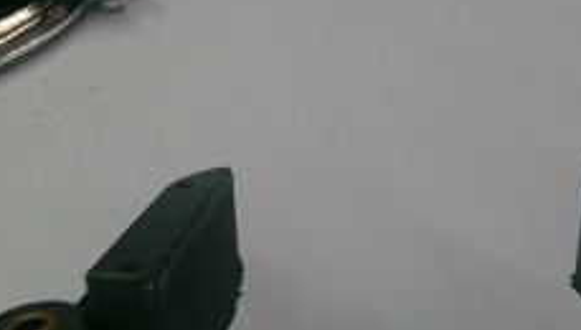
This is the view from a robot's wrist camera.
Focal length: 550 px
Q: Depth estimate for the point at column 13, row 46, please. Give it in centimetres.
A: 21.0cm
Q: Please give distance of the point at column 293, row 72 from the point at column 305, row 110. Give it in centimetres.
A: 2.1cm
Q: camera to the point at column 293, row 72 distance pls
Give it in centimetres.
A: 21.1cm
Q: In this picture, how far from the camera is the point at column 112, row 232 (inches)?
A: 6.4in
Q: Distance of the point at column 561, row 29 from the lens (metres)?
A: 0.239m
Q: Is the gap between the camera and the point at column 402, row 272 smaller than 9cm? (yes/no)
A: no
